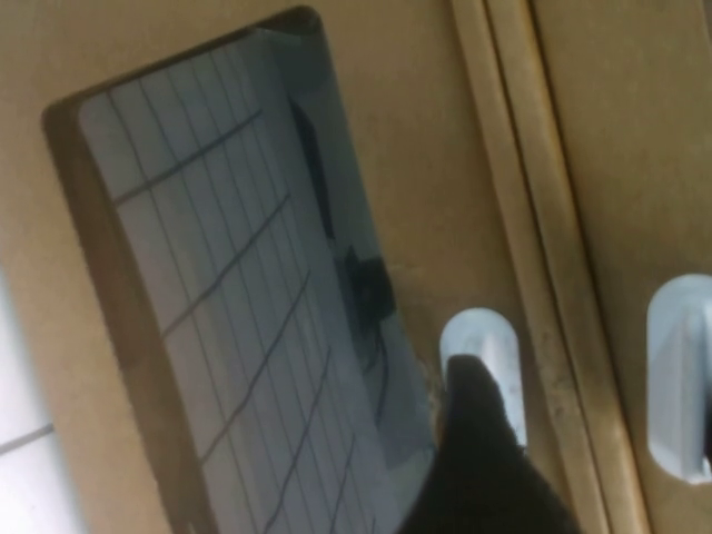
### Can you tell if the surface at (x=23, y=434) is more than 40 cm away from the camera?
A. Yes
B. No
B

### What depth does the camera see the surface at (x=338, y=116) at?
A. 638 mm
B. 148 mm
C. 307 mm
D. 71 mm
B

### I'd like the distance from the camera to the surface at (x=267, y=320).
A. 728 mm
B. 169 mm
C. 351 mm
B

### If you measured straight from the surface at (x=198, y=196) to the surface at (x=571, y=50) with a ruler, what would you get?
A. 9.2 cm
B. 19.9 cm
A

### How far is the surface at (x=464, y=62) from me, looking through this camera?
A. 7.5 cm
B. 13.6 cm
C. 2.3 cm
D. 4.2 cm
B

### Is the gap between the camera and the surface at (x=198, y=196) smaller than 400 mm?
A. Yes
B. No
A

